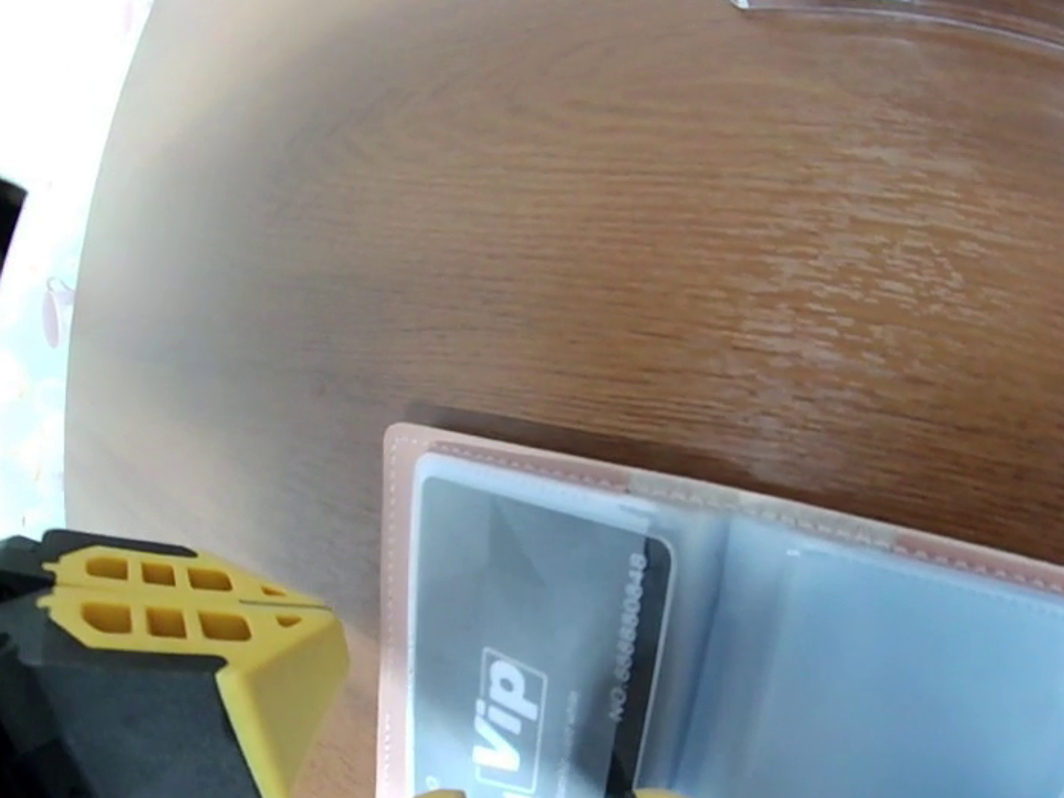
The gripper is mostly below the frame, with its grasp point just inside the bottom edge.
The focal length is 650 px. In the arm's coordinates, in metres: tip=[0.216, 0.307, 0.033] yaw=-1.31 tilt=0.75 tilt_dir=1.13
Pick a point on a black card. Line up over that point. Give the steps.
Black card: at (538, 601)
Going straight down, the gripper lands at: (630, 764)
Offset right in the picture ≈ -0.018 m
Offset up in the picture ≈ 0.026 m
Picture right, in the arm's axes = (cos(yaw), sin(yaw)) = (cos(-1.31), sin(-1.31)) = (0.258, -0.966)
Picture up, in the arm's axes = (-sin(yaw), cos(yaw)) = (0.966, 0.258)
Move = offset right × picture right + offset up × picture up = -0.018 × (0.258, -0.966) + 0.026 × (0.966, 0.258) = (0.020, 0.024) m
Goal = tip + move = (0.216, 0.307) + (0.020, 0.024) = (0.236, 0.331) m
Length of the move = √(0.020² + 0.024²) = 0.031 m
Lined up before the move (within 0.02 m)? 0.031 ≥ 0.02, so no
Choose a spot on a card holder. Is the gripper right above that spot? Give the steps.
Card holder: at (954, 714)
Going straight down, the gripper lands at: (630, 764)
Offset right in the picture ≈ 0.052 m
Offset up in the picture ≈ 0.014 m
Picture right, in the arm's axes = (cos(yaw), sin(yaw)) = (cos(-1.31), sin(-1.31)) = (0.258, -0.966)
Picture up, in the arm's axes = (-sin(yaw), cos(yaw)) = (0.966, 0.258)
Move = offset right × picture right + offset up × picture up = 0.052 × (0.258, -0.966) + 0.014 × (0.966, 0.258) = (0.027, -0.047) m
Goal = tip + move = (0.216, 0.307) + (0.027, -0.047) = (0.243, 0.260) m
Length of the move = √(0.027² + (-0.047)²) = 0.054 m
Lined up (within 0.02 m)? 0.054 ≥ 0.02, so no
